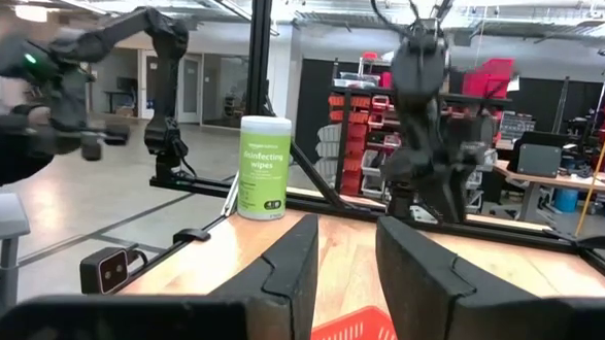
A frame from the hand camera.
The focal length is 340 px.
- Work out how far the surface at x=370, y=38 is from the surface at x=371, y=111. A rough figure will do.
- Approximately 293 cm
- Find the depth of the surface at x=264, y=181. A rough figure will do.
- Approximately 69 cm
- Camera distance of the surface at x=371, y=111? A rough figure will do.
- Approximately 267 cm
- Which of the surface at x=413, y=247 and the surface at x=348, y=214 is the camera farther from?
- The surface at x=348, y=214
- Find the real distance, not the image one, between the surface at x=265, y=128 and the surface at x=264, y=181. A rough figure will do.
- Approximately 11 cm
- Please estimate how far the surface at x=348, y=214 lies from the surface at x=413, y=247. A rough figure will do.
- Approximately 71 cm
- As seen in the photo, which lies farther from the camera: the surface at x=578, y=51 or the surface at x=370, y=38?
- The surface at x=370, y=38
